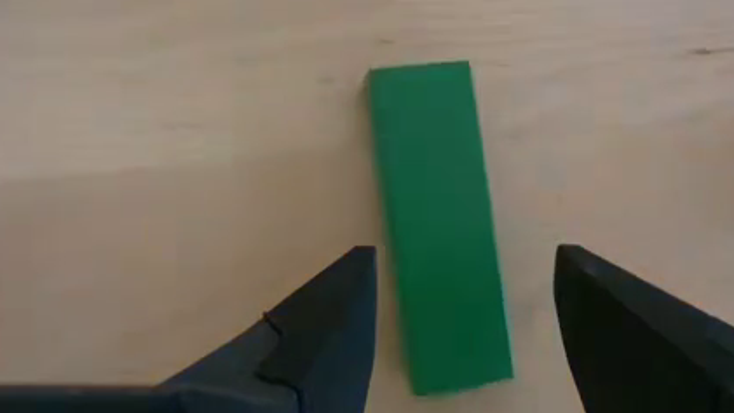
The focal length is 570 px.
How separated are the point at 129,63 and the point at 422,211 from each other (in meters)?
0.067

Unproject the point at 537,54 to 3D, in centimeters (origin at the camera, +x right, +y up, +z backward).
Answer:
(4.2, 3.8, -13.5)

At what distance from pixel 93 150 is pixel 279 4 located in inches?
1.93

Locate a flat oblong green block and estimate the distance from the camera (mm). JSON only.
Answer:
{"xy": [440, 225], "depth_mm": 117}

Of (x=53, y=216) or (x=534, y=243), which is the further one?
(x=534, y=243)

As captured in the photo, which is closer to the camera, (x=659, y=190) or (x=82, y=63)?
(x=82, y=63)

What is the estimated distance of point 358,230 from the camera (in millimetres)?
128

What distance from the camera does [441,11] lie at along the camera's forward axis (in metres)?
0.130

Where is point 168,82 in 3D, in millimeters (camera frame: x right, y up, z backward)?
(-41, 26, -118)

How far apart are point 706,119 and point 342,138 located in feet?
0.333

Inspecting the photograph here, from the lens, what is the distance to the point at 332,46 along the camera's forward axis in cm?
12.5

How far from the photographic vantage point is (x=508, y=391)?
5.35 inches

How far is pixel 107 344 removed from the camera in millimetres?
118

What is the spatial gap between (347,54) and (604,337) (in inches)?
3.22

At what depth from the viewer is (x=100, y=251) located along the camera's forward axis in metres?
0.117

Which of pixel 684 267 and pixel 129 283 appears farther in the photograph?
pixel 684 267

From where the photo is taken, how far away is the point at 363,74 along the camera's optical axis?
12.6 cm

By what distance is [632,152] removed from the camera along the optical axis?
0.467ft
